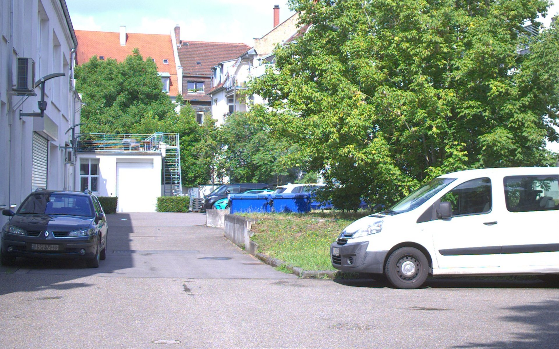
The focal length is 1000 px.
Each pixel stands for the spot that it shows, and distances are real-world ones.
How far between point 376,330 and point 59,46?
28.8 m

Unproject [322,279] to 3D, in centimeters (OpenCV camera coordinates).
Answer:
(75, 182, 1679)

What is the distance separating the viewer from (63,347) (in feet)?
29.7

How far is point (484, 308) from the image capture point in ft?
39.7

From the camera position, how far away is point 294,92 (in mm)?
27180

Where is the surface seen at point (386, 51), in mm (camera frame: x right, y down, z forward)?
(3011, -3299, 27644)

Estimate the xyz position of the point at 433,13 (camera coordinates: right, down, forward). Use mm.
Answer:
(3684, -3720, 23644)

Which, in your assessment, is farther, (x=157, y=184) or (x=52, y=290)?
(x=157, y=184)

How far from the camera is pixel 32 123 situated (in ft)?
84.0

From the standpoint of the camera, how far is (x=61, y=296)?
44.8 feet

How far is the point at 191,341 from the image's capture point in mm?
9221

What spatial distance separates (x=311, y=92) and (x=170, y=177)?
42.0m

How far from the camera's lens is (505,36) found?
22.9 m

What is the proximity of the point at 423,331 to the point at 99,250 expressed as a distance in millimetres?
9727

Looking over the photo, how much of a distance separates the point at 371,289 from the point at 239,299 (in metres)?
2.44

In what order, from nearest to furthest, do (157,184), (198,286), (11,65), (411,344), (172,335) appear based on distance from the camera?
(411,344), (172,335), (198,286), (11,65), (157,184)

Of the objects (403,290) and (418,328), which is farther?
(403,290)

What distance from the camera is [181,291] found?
14.5 metres

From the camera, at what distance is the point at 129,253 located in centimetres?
2471

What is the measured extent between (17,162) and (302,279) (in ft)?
28.7

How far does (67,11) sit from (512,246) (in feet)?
86.6

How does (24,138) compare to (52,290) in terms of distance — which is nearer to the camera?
(52,290)

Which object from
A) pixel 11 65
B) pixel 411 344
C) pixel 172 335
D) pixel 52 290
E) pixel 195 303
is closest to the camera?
pixel 411 344
